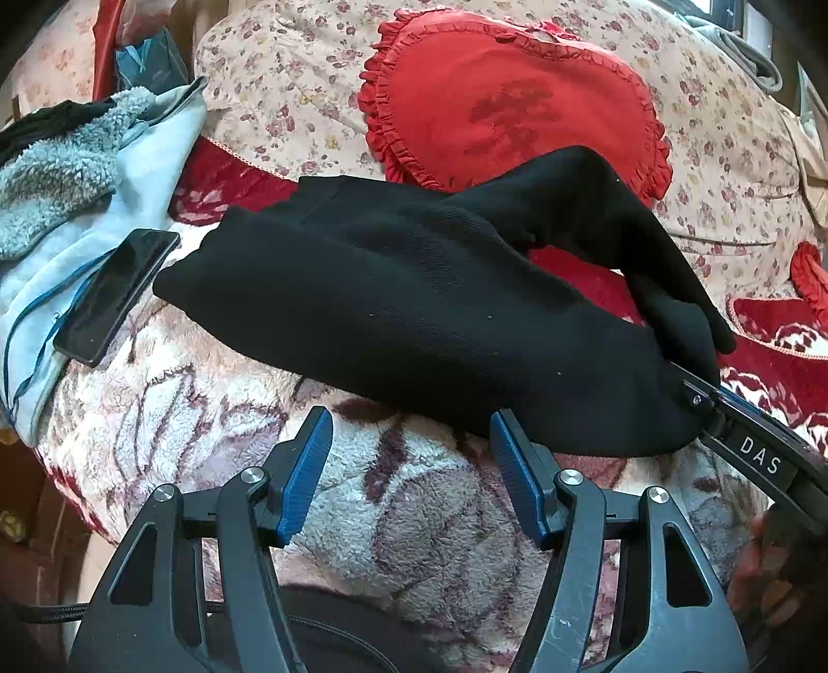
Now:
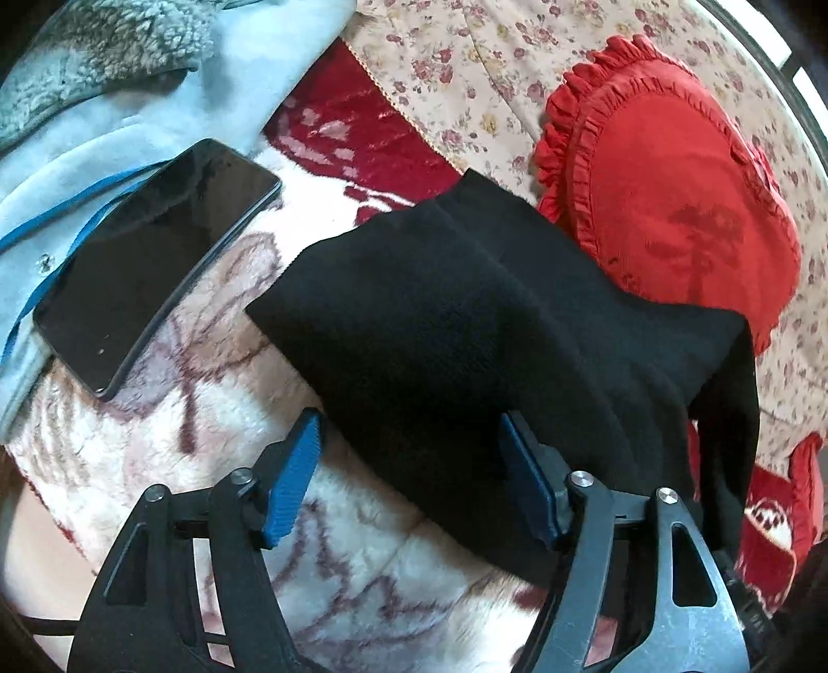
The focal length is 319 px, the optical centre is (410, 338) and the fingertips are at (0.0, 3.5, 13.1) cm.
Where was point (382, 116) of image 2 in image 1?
[242, 175]
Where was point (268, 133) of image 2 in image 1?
[172, 215]
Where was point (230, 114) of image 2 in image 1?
[143, 212]
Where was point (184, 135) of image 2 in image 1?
[120, 232]
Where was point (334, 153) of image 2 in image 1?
[214, 210]
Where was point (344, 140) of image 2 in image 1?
[219, 200]
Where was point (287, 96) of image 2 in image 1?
[175, 188]
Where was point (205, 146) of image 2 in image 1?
[135, 233]
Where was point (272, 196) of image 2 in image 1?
[175, 243]
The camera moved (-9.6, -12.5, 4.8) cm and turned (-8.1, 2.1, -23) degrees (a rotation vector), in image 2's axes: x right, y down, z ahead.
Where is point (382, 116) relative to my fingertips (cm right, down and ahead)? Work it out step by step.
Same point in image 1: (242, 175)
Lens distortion: too large to triangulate
Depth ≈ 24.4 cm
Right of the camera ≈ -2.6 cm
Down from the camera ≈ -20.7 cm
From the fingertips = (right, down, depth) - fingertips = (-2.6, -20.7, 24.4) - (0.0, 3.5, 13.1) = (-2.6, -24.2, 11.3) cm
Between the fingers? no
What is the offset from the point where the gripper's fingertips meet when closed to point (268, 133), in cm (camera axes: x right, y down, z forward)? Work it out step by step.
Same point in image 1: (172, 215)
Lens distortion: too large to triangulate
Depth ≈ 19.5 cm
Right of the camera ≈ -11.1 cm
Down from the camera ≈ -16.1 cm
From the fingertips = (right, down, depth) - fingertips = (-11.1, -16.1, 19.5) - (0.0, 3.5, 13.1) = (-11.1, -19.6, 6.4) cm
Between the fingers? no
